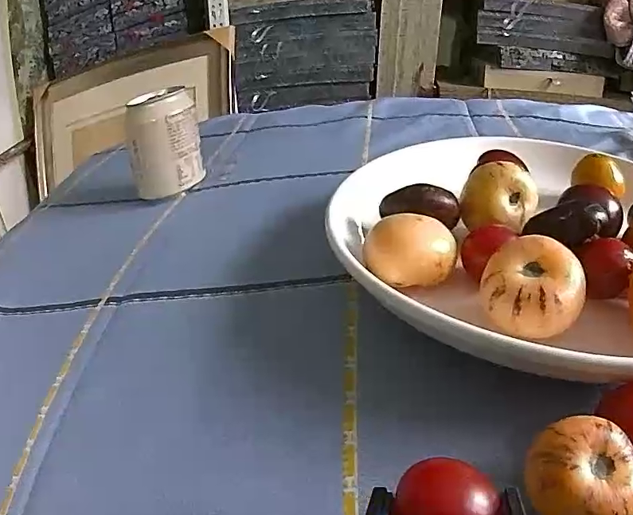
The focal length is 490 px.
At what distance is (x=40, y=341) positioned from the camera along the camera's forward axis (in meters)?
0.263

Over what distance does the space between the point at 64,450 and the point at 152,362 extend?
0.204ft

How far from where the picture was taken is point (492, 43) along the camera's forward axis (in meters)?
1.192

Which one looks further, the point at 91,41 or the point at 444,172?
the point at 91,41

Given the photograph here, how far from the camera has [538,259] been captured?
0.189 metres

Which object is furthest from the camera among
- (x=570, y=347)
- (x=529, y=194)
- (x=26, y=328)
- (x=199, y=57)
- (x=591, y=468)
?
(x=199, y=57)

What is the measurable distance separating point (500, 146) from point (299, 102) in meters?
1.093

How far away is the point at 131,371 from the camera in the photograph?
228 mm

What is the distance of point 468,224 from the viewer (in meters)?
0.256

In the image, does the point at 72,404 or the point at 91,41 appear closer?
the point at 72,404

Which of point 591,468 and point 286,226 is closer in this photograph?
point 591,468

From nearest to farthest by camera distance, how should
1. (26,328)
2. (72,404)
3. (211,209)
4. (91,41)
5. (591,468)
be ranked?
(591,468) → (72,404) → (26,328) → (211,209) → (91,41)

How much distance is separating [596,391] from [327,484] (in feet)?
0.384

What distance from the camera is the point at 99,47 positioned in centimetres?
134.6

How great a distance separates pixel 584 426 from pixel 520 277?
2.85 inches

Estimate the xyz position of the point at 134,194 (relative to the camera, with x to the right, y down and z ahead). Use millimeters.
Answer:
(-171, -65, 436)

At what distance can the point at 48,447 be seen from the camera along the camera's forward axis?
7.60 inches

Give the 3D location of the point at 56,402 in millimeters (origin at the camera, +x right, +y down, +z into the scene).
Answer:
(-136, 62, 218)

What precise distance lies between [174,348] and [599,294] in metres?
0.209

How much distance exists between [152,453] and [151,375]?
0.049m

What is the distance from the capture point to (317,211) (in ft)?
1.137

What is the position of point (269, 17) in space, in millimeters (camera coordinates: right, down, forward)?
(-167, -668, 1253)

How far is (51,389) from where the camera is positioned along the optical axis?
0.227 meters
